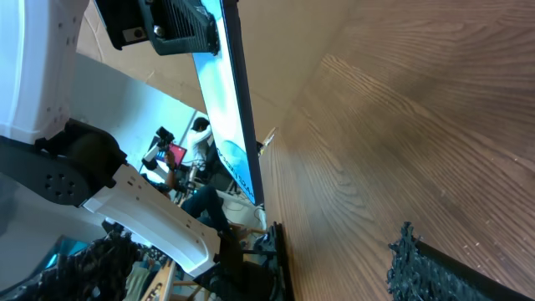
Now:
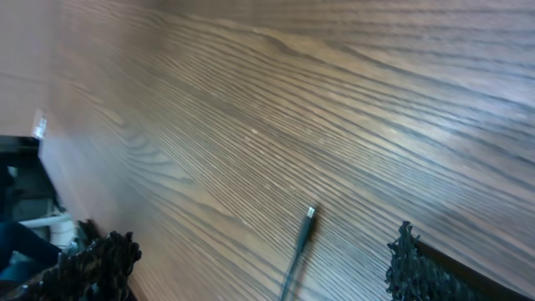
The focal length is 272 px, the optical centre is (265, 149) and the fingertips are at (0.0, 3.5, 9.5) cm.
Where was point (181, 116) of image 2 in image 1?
[401, 193]
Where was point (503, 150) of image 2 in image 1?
out of view
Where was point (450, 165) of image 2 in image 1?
out of view
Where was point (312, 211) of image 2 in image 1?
out of view
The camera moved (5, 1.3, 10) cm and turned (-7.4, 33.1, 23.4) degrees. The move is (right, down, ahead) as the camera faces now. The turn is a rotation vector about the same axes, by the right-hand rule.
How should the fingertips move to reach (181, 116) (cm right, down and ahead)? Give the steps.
Same point in image 1: (401, 193)
Lens distortion: small
Corrected for the turn = (401, 193) rotated by (7.4, -33.1, -23.4) degrees = (236, 134)
Shift in x = 236 - 181 = 55 px
Pixels from centre = 236 - 265 = -29 px
Depth = (focal length × move right - pixels from centre × move ahead) / shift = (272 × 5 - (-29) × 10) / 55 = (1360 - (-290)) / 55 = 1650 / 55 = 30.0 cm
Right of the camera = (x - centre x) × depth / focal length = (181 - 265) × 30.0 / 272 = -9.3 cm
Down from the camera = (y - centre y) × depth / focal length = (116 - 149) × 30.0 / 272 = -3.6 cm
From the fingertips = (right, down, depth) - fingertips = (-9.3, -3.6, 30.0) - (0.0, 3.5, 9.5) = (-9.3, -7.1, 20.5) cm
Between the fingers? no
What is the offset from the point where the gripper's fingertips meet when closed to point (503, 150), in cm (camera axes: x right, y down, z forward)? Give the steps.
Same point in image 1: out of view, so can't triangulate
Depth by eye ≈ 13.2 cm
Right of the camera ≈ 11.7 cm
Down from the camera ≈ 0.0 cm
From the fingertips = (right, down, depth) - fingertips = (11.7, 0.0, 13.2) - (0.0, 3.5, 9.5) = (11.7, -3.5, 3.7) cm
Between the fingers? no
